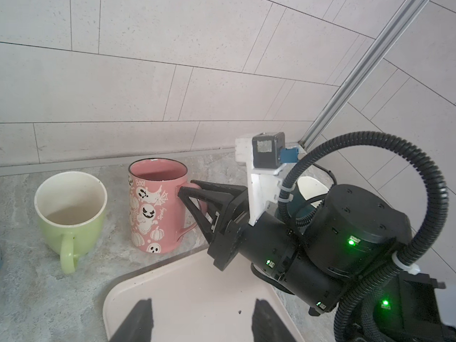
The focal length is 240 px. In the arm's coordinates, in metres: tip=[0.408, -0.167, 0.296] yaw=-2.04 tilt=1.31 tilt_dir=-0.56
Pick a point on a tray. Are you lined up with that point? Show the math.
Tray: pixel (130, 291)
Spot straight below the gripper: below the image
Offset right in the image ≈ -0.014 m
Offset up in the image ≈ 0.121 m
Image right, in the arm's axes = (cos(yaw), sin(yaw)) = (cos(-2.04), sin(-2.04)) = (-0.452, -0.892)
Image up, in the arm's axes = (-sin(yaw), cos(yaw)) = (0.892, -0.452)
Move = offset right · image right + offset up · image up = -0.014 · (-0.452, -0.892) + 0.121 · (0.892, -0.452) = (0.114, -0.042) m
Goal = tip + move = (0.408, -0.167) + (0.114, -0.042) = (0.522, -0.209) m
Distance to move = √(0.114² + (-0.042)²) = 0.121 m
Lined up (within 0.02 m)? 0.121 ≥ 0.02, so no
